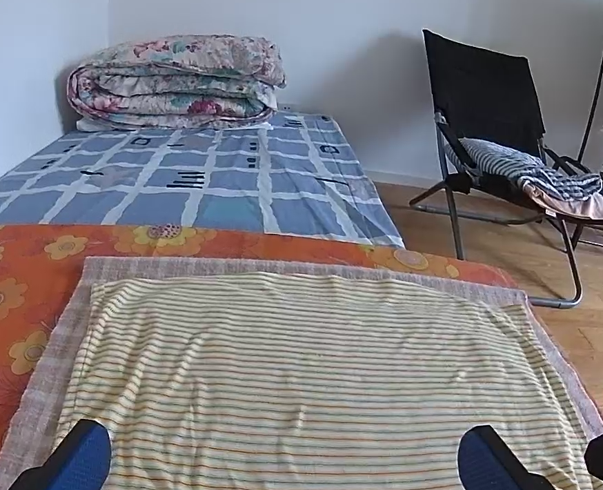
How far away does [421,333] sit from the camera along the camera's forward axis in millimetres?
496

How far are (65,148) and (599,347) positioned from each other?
1767mm

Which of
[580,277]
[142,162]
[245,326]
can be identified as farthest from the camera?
[580,277]

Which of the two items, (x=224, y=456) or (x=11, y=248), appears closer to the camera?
(x=224, y=456)

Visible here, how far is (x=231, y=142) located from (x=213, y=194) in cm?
44.8

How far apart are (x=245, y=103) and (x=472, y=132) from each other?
845 mm

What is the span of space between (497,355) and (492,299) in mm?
137

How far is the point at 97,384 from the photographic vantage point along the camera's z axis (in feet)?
1.173

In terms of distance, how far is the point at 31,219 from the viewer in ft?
2.353

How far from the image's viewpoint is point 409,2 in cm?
162.2

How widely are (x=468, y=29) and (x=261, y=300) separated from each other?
177.4 centimetres

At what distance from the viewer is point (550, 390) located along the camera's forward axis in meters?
0.438

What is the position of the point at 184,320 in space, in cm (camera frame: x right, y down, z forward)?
(-13.0, 8.2, 45.6)

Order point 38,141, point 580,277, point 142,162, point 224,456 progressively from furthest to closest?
1. point 580,277
2. point 38,141
3. point 142,162
4. point 224,456

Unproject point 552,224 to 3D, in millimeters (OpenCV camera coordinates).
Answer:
(1269, -143, 1895)

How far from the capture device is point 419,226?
162.3cm

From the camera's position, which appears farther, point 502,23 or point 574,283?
point 502,23

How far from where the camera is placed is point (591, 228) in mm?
1928

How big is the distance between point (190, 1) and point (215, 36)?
18.39 inches

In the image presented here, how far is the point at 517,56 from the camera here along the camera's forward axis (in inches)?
66.95

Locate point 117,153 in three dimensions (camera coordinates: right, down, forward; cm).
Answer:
(-50.5, -26.8, 109.3)

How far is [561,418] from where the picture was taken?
40.1 centimetres
